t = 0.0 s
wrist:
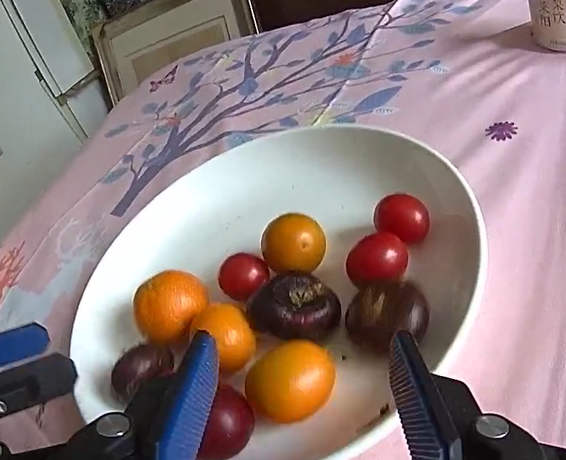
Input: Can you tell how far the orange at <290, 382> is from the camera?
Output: About 18.1 centimetres from the camera.
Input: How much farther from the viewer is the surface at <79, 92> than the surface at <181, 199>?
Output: Approximately 114.2 centimetres.
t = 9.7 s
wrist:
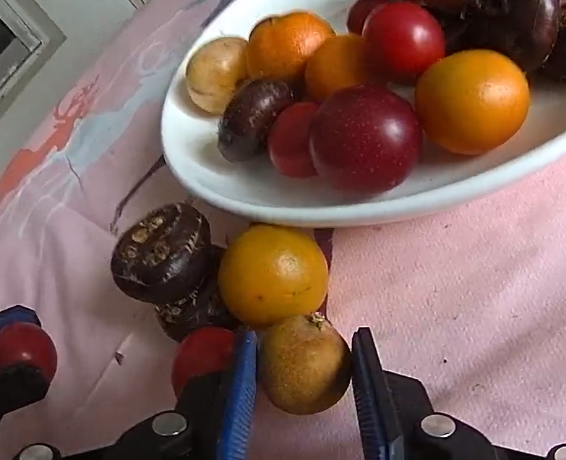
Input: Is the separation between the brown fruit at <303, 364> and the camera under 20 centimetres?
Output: yep
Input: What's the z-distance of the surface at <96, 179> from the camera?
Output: Somewhere near 31.0 centimetres.
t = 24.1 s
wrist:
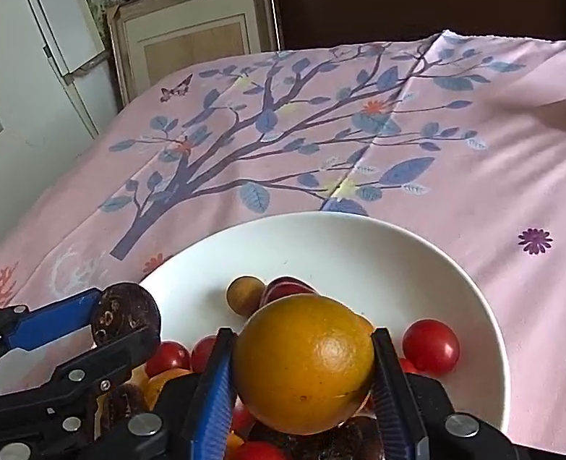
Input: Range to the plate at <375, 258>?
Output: 28.6 centimetres, roughly.
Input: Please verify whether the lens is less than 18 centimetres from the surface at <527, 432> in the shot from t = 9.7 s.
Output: yep
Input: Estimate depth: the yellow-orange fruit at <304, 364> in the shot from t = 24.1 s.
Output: It's 9.7 centimetres away.
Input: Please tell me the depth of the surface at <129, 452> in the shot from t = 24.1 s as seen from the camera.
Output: 7.0 centimetres.
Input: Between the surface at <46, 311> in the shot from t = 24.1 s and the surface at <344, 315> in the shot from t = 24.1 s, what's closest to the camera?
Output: The surface at <344, 315> in the shot from t = 24.1 s is closer.
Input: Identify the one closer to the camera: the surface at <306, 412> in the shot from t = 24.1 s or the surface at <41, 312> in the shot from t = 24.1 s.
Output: The surface at <306, 412> in the shot from t = 24.1 s is closest.
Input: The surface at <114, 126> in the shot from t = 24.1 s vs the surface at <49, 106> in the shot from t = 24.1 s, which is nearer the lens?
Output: It's the surface at <114, 126> in the shot from t = 24.1 s.
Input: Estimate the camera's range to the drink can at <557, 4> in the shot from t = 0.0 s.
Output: I'd estimate 32.0 centimetres.
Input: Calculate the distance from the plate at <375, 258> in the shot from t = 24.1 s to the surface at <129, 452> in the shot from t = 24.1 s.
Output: That's roughly 23.5 centimetres.
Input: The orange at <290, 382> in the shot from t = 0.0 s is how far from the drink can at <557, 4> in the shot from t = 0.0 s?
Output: My estimate is 40.0 centimetres.
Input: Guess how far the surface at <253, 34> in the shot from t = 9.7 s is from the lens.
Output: Estimated at 20.5 centimetres.
